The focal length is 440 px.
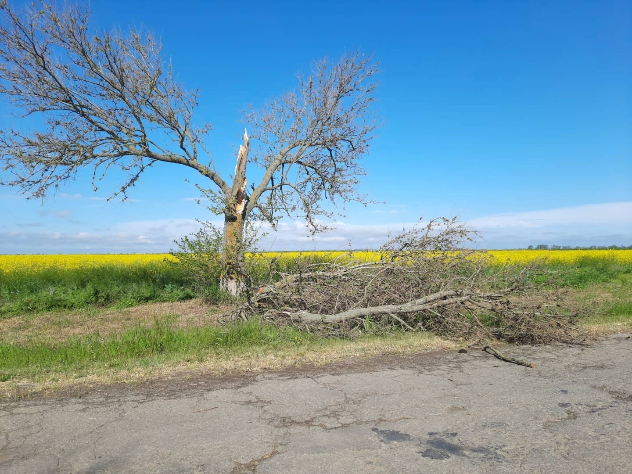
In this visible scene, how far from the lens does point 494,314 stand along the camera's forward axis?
8.20 metres

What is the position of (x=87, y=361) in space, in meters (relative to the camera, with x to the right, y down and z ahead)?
(-3.37, 1.85, 6.50)

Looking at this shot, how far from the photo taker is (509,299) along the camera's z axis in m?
8.38

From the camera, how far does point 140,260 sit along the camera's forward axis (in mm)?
22297

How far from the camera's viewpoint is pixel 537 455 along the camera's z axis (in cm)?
351

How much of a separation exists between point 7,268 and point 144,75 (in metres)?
10.5

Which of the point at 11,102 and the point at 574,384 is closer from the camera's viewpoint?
the point at 574,384

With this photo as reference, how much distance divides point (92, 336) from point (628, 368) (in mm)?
8756

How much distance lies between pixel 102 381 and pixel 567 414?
5.29 meters

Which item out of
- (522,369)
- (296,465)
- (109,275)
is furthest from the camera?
(109,275)

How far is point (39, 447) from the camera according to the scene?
370 centimetres

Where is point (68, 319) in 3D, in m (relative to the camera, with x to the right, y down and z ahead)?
(-6.20, 2.07, 10.99)

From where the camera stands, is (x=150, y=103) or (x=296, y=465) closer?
(x=296, y=465)

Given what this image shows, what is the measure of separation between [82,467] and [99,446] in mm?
323

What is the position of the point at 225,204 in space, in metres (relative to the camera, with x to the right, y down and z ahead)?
(-2.55, -0.92, 12.37)

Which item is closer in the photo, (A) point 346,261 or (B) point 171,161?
(A) point 346,261

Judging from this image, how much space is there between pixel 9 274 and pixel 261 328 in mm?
11124

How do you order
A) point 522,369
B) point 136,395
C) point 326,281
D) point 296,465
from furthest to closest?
point 326,281
point 522,369
point 136,395
point 296,465

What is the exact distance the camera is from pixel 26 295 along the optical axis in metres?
13.1

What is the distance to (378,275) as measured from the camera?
9.20m

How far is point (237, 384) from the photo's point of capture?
5387 mm

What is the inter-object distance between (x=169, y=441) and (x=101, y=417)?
1.04 meters

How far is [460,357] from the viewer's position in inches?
263
